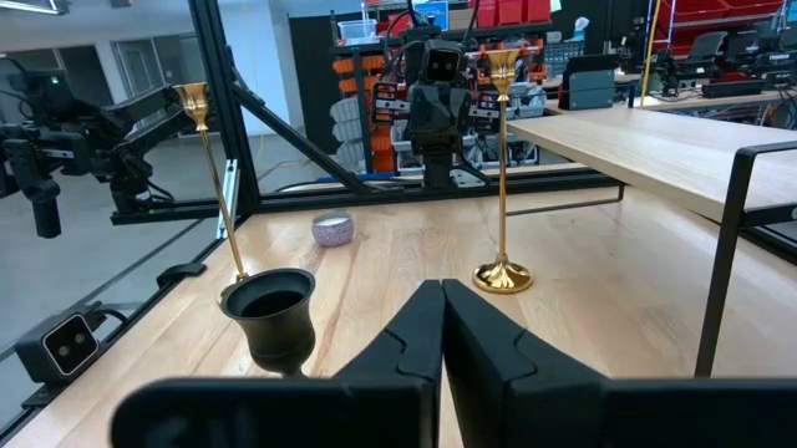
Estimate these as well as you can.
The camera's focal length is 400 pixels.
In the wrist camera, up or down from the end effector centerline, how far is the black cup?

21 mm down

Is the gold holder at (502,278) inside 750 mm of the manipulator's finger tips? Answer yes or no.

yes

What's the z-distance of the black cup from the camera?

about 146 mm

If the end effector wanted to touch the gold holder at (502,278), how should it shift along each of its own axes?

102 mm right / 155 mm down / 301 mm forward

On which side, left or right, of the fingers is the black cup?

left

